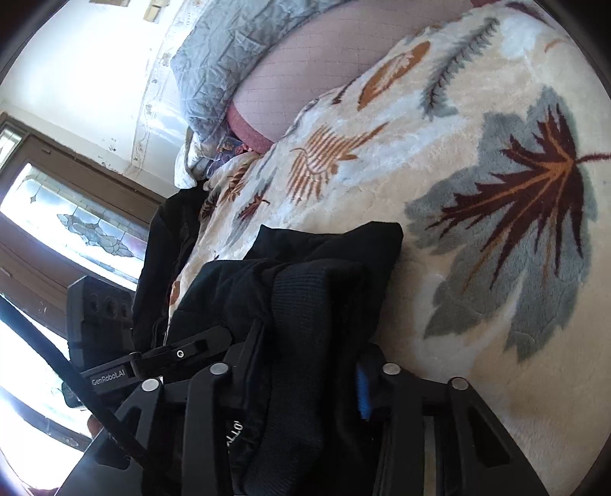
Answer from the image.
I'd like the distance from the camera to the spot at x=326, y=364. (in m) 0.094 metres
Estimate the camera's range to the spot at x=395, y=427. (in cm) 5.0 centimetres
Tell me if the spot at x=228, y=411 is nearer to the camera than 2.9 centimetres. no
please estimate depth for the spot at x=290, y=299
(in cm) 11.0 centimetres
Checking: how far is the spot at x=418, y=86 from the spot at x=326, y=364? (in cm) 26.1 centimetres
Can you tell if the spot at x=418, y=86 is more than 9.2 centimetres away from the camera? yes
